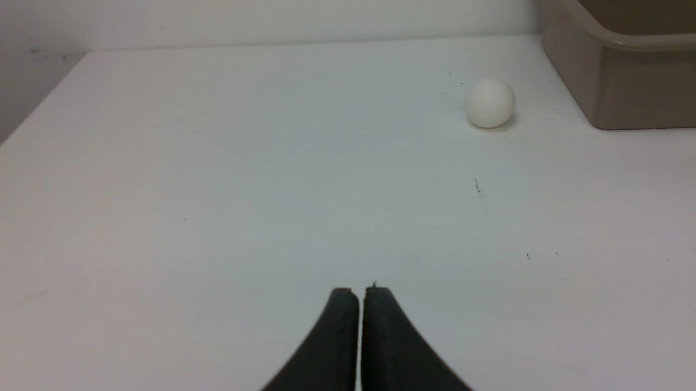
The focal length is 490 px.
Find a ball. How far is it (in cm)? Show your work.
Location: (489, 103)
Endpoints: (465, 103), (515, 103)
Size in the image = 515 − 465 = 50 px
Real size ≈ 4.0 cm
Distance = focal length × real size / size in the image = 490 × 4.0 / 50 = 39.2 cm
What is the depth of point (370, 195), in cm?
35.5
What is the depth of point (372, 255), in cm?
31.2
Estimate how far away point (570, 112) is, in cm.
43.0
